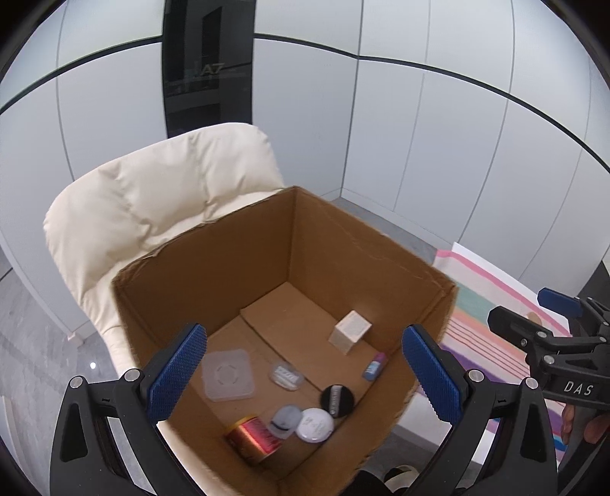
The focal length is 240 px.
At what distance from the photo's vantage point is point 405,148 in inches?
45.53

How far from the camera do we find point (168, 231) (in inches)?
15.71

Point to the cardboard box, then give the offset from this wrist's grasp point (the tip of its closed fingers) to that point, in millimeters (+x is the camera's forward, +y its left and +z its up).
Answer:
(381, 248), offset (163, -102, 46)

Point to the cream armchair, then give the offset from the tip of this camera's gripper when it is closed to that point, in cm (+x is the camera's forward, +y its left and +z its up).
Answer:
[152, 198], offset (22.1, 27.4, 14.1)

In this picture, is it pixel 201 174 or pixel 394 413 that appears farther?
pixel 201 174

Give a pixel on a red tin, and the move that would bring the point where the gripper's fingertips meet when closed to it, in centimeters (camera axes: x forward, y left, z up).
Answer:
(253,438), offset (9.3, 6.2, -19.2)

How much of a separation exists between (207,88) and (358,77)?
95.6 centimetres

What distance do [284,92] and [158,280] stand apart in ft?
3.30

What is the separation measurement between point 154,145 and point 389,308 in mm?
510

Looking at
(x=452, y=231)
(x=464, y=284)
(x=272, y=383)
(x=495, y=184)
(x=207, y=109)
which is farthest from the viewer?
(x=452, y=231)

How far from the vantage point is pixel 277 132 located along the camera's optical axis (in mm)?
987

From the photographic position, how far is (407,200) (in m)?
1.31

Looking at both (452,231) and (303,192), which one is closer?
(303,192)

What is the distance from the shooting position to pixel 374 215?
1521 millimetres

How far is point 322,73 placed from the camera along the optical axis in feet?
3.06

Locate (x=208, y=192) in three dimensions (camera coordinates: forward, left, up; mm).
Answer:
(444, 195, 135)

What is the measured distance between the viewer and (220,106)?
0.72 m

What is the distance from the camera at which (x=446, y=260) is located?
20.70 inches

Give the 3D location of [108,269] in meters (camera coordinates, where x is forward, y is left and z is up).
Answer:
(0.281, 0.316, -0.019)

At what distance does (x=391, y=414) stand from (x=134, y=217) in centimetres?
46.0
